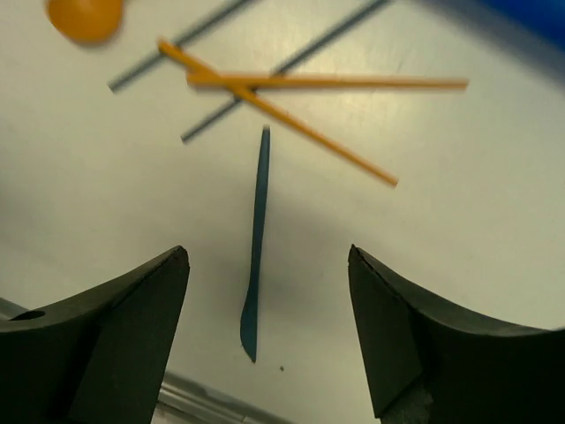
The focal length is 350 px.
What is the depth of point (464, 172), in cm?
25.4
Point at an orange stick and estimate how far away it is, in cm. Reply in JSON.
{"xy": [258, 81], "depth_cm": 23.7}
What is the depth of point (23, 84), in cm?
24.7
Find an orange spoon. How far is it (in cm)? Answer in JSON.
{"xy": [86, 21], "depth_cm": 21.8}
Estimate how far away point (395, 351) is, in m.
0.092
